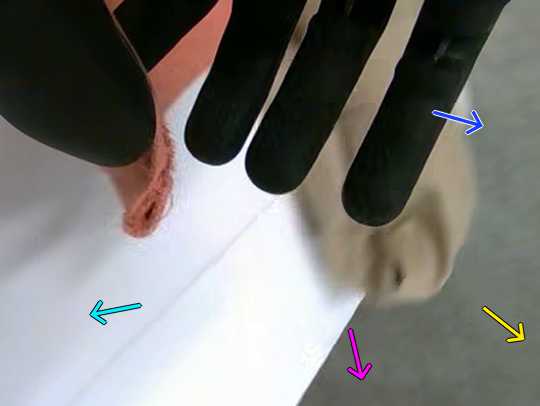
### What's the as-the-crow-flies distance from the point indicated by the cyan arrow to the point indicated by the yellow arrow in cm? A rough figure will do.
83 cm

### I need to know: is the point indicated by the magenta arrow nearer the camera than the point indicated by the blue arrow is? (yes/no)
no

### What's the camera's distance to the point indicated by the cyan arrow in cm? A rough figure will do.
25 cm

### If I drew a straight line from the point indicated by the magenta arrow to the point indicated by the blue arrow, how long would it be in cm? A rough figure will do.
61 cm

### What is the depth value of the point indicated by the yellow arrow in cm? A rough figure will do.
90 cm

